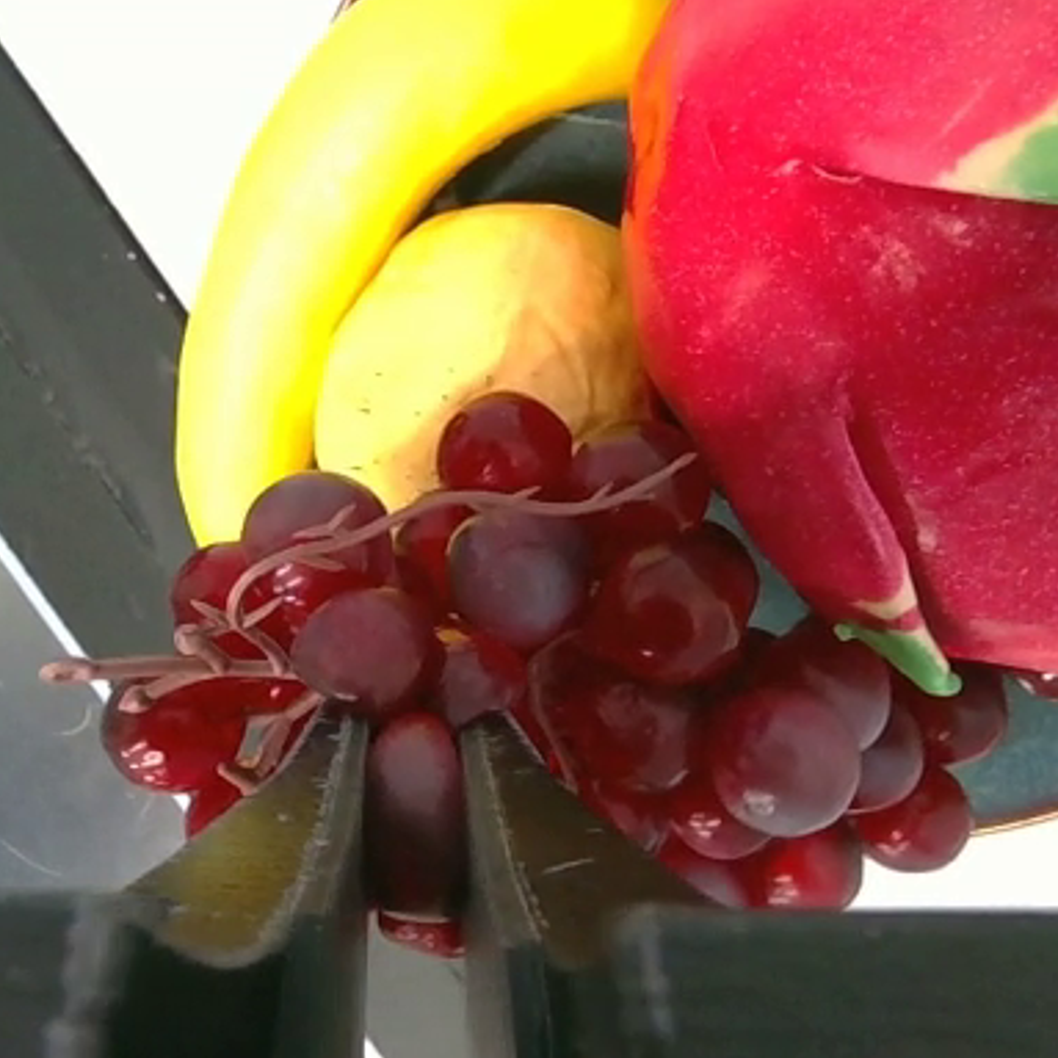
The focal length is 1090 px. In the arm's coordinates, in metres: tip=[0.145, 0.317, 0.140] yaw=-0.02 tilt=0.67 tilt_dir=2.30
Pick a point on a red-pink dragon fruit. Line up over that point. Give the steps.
Red-pink dragon fruit: at (970, 296)
Spot straight below the gripper: (678, 468)
Error right in the picture ≈ 0.059 m
Error up in the picture ≈ 0.056 m
Picture right, in the arm's axes = (cos(yaw), sin(yaw)) = (cos(-0.02), sin(-0.02)) = (1.000, -0.020)
Picture up, in the arm's axes = (-sin(yaw), cos(yaw)) = (0.020, 1.000)
Move = error right · picture right + error up · picture up = 0.059 · (1.000, -0.020) + 0.056 · (0.020, 1.000) = (0.060, 0.055) m
Goal = tip + move = (0.145, 0.317) + (0.060, 0.055) = (0.205, 0.372) m
Distance to move = √(0.060² + 0.055²) = 0.081 m
Lined up before moving (within 0.02 m)? 0.081 ≥ 0.02, so no
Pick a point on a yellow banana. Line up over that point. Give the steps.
Yellow banana: at (360, 145)
Spot straight below the gripper: (678, 468)
Error right in the picture ≈ -0.045 m
Error up in the picture ≈ 0.070 m
Picture right, in the arm's axes = (cos(yaw), sin(yaw)) = (cos(-0.02), sin(-0.02)) = (1.000, -0.020)
Picture up, in the arm's axes = (-sin(yaw), cos(yaw)) = (0.020, 1.000)
Move = error right · picture right + error up · picture up = -0.045 · (1.000, -0.020) + 0.070 · (0.020, 1.000) = (-0.044, 0.071) m
Goal = tip + move = (0.145, 0.317) + (-0.044, 0.071) = (0.101, 0.388) m
Distance to move = √((-0.044)² + 0.071²) = 0.084 m
Lined up before moving (within 0.02 m)? 0.084 ≥ 0.02, so no
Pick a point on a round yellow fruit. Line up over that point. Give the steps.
Round yellow fruit: at (468, 327)
Spot straight below the gripper: (678, 468)
Error right in the picture ≈ -0.019 m
Error up in the picture ≈ 0.042 m
Picture right, in the arm's axes = (cos(yaw), sin(yaw)) = (cos(-0.02), sin(-0.02)) = (1.000, -0.020)
Picture up, in the arm's axes = (-sin(yaw), cos(yaw)) = (0.020, 1.000)
Move = error right · picture right + error up · picture up = -0.019 · (1.000, -0.020) + 0.042 · (0.020, 1.000) = (-0.018, 0.042) m
Goal = tip + move = (0.145, 0.317) + (-0.018, 0.042) = (0.127, 0.359) m
Distance to move = √((-0.018)² + 0.042²) = 0.046 m
Lined up before moving (within 0.02 m)? 0.046 ≥ 0.02, so no
